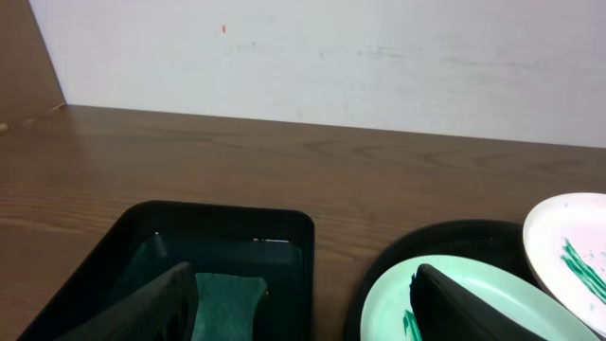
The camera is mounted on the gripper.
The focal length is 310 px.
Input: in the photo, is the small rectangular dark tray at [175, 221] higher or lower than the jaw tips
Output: Higher
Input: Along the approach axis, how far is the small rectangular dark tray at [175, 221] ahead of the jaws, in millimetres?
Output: 195 millimetres
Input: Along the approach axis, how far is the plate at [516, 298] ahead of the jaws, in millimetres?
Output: 124 millimetres
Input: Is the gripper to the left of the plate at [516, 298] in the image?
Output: Yes
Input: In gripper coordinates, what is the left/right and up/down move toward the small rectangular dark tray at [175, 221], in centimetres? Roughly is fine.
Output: Left 14 centimetres, down 12 centimetres
